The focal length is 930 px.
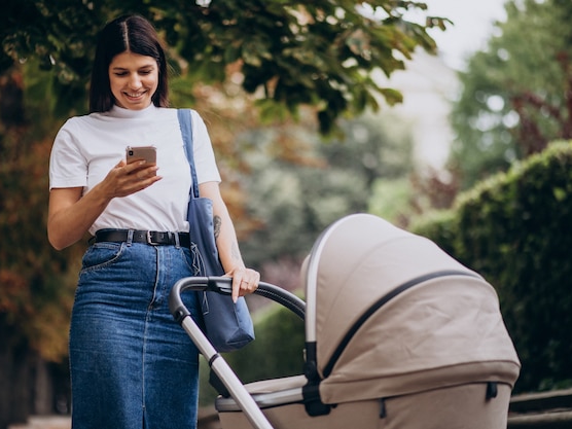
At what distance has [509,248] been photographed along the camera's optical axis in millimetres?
7092

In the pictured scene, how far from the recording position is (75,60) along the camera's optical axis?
19.0ft

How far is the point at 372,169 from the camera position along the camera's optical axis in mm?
40146

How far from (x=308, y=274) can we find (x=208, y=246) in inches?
18.9

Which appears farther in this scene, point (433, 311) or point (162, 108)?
point (162, 108)

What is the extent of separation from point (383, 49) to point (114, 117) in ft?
9.17

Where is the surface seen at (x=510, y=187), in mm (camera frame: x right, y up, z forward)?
(1715, 204, 7096)

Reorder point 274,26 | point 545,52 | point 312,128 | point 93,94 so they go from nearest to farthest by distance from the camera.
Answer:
point 93,94 < point 274,26 < point 312,128 < point 545,52

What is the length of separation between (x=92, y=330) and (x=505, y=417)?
1432 mm

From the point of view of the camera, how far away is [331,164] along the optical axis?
131ft

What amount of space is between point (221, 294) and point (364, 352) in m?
0.69

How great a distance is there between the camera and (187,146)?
350 centimetres

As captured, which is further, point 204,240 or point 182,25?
point 182,25

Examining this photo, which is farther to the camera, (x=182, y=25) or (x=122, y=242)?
(x=182, y=25)

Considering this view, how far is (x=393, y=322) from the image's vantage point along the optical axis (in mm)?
2887

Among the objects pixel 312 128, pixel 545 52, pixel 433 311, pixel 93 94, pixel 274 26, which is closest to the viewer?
pixel 433 311

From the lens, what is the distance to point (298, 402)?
9.89 ft

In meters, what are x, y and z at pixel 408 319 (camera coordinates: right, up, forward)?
(0.38, -0.33, 2.88)

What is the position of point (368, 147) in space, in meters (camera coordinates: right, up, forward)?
(3.58, 2.89, 40.18)

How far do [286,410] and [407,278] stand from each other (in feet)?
1.96

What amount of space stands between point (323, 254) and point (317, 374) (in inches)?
15.8

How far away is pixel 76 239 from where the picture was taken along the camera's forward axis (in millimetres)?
3318

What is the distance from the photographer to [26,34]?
5.16 m
